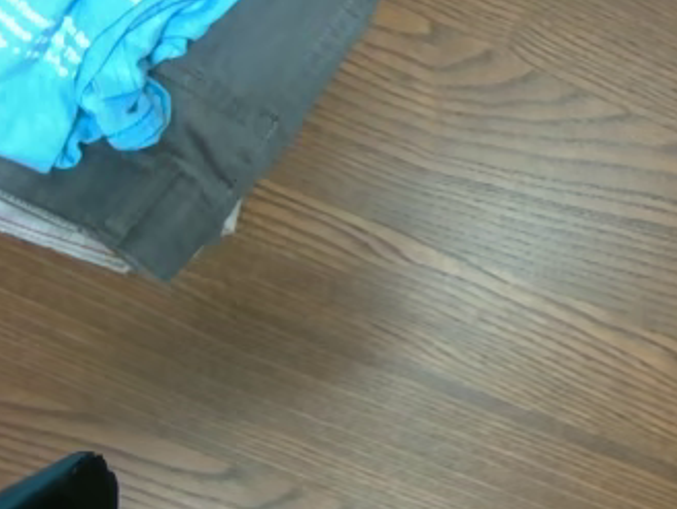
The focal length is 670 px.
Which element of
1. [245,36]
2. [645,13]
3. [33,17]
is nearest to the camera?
[33,17]

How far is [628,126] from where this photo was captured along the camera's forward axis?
0.389m

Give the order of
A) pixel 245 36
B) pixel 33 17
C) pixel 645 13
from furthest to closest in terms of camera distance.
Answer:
pixel 645 13
pixel 245 36
pixel 33 17

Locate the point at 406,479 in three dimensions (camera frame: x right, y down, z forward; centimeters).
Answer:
(4.2, 13.5, 40.1)

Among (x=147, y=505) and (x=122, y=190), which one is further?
(x=147, y=505)

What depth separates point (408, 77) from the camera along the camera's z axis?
39.2 cm

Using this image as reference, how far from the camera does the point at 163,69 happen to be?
338 millimetres

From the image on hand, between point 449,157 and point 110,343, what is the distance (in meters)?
0.222

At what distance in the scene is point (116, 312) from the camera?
0.402 metres

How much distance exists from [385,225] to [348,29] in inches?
4.57

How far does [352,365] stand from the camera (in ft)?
1.309

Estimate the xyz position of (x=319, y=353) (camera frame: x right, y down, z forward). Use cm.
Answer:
(-0.9, 5.8, 39.9)

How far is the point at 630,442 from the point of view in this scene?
396 millimetres

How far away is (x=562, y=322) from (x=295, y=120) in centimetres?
19.9

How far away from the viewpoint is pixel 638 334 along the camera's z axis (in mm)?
393

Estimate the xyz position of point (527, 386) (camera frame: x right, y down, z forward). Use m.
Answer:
(0.116, 0.081, 0.397)

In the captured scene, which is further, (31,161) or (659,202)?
(659,202)

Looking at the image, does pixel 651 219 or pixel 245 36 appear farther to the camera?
pixel 651 219

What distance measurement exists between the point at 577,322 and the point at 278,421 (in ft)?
0.619

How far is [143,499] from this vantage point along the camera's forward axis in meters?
0.405

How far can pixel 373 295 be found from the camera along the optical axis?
1.302ft

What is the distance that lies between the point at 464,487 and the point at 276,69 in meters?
0.263

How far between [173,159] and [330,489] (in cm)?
21.1
